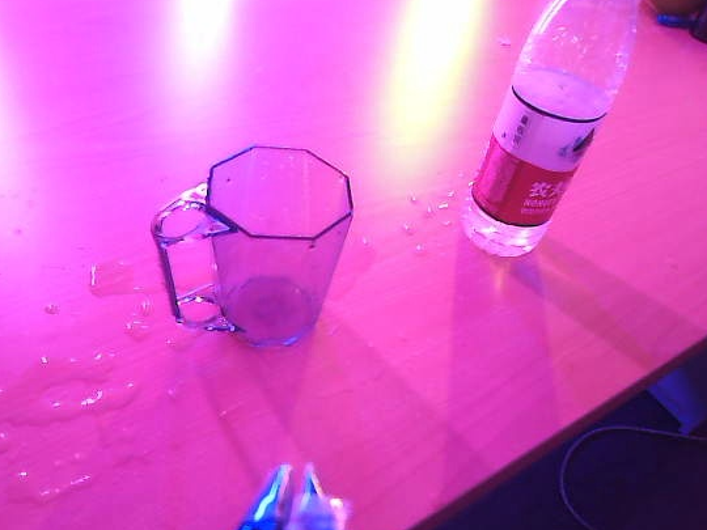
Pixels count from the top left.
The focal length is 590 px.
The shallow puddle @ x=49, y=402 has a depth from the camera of 32.6 cm.
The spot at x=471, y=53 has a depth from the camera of 71.9 cm.
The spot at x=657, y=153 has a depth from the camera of 61.9 cm.
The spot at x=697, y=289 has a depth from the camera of 47.7 cm.
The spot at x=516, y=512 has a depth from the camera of 117.2 cm.
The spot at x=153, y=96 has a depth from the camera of 54.7 cm.
